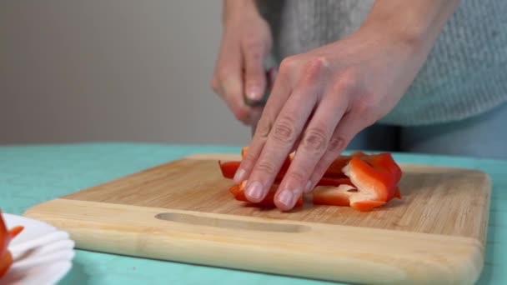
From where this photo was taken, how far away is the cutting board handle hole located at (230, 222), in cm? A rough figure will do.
57 cm
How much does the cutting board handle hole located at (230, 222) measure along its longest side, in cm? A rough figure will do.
10 cm
